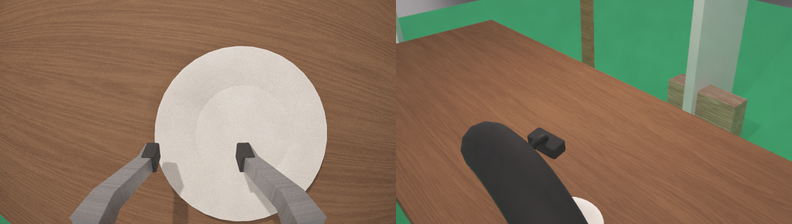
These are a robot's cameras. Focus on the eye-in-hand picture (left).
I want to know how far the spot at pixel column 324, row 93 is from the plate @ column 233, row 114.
10.0 centimetres.
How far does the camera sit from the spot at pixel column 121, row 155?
18.4 centimetres.
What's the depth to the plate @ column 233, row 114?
17.7 centimetres.
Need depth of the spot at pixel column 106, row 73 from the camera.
19.4 centimetres.
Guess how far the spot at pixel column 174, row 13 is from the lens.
19.6 centimetres.
